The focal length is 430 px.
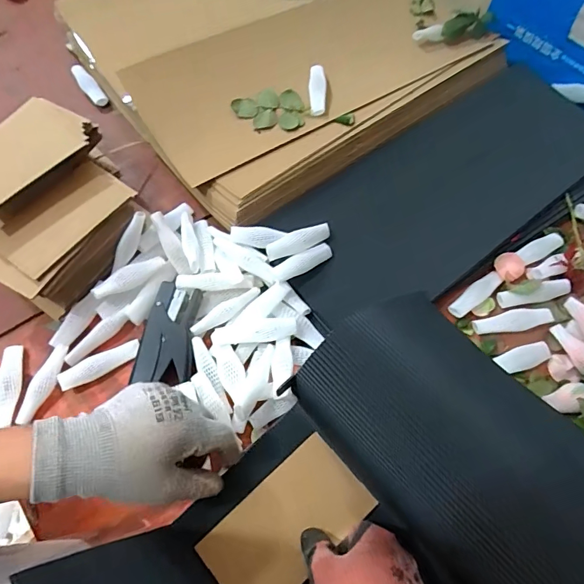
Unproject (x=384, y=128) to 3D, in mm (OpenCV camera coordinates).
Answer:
(134, -236, 619)

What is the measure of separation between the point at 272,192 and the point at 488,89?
0.42 meters

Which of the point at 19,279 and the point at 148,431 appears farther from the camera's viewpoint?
the point at 19,279

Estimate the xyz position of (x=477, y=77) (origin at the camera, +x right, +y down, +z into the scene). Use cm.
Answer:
(29.9, -34.6, 69.0)

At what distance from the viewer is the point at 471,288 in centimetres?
53.2

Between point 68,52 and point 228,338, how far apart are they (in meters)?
0.60

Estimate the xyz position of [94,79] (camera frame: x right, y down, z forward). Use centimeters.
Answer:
(-31.1, -33.4, 67.4)

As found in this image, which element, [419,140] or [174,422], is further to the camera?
[419,140]

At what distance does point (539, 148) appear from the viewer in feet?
2.13

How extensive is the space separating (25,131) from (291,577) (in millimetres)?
552

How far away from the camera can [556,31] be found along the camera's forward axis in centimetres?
69.0

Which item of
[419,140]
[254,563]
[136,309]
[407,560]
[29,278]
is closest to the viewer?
[407,560]

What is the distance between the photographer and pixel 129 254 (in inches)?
20.50

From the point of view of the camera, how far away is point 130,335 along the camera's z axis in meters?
0.50

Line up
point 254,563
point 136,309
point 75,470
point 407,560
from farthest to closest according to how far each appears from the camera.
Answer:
point 136,309, point 254,563, point 407,560, point 75,470

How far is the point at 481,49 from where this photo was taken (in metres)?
0.70

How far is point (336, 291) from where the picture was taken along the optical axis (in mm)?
572

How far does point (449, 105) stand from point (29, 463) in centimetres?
69.3

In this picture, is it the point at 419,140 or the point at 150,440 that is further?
the point at 419,140

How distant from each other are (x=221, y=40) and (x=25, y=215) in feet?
1.24

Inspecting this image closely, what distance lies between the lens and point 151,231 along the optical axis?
0.55 meters

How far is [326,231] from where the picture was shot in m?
0.54

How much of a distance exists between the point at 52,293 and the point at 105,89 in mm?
372
